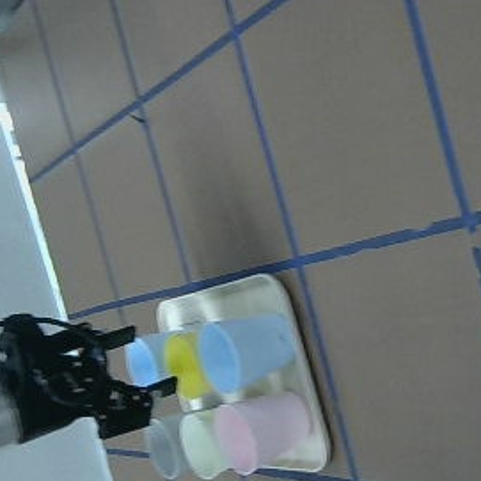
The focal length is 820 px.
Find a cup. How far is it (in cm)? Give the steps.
Position in the image: (260, 428)
Edges: (219, 444), (312, 421)
Size in the image = sqrt((312 - 219)^2 + (444 - 421)^2) = 96 px
True size ≈ 10.2 cm
Distance = focal length * true size / size in the image = 820 * 10.2 / 96 = 87.1 cm
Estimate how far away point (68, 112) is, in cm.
120.2
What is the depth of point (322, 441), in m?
0.873
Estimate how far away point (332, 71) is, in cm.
72.6
